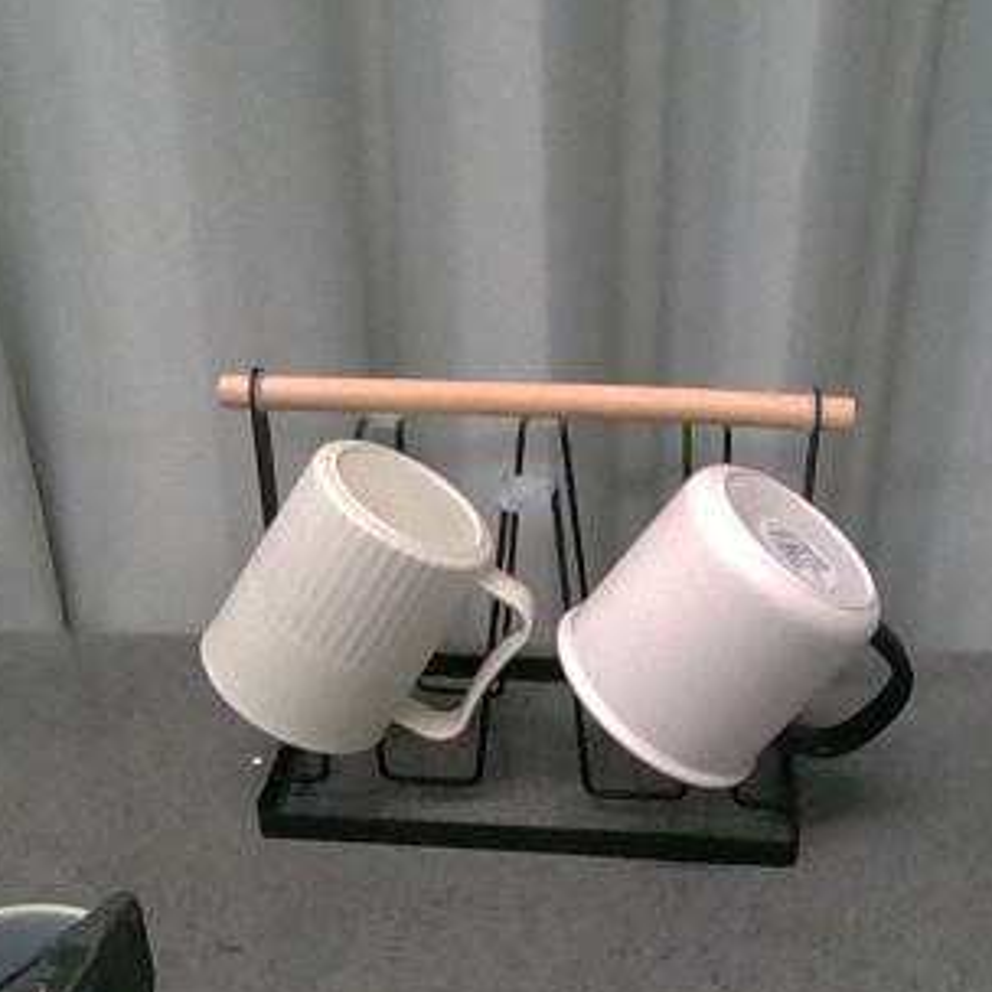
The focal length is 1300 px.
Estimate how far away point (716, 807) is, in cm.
56.1
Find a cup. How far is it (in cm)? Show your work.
Location: (350, 589)
Edge pixels: (295, 747), (456, 489)
Size in the image = sqrt((456 - 295)^2 + (747 - 489)^2) = 304 px
True size ≈ 11.7 cm
Depth = focal length * true size / size in the image = 1300 * 11.7 / 304 = 50.0 cm
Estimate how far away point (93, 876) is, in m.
0.528
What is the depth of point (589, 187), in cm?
59.4
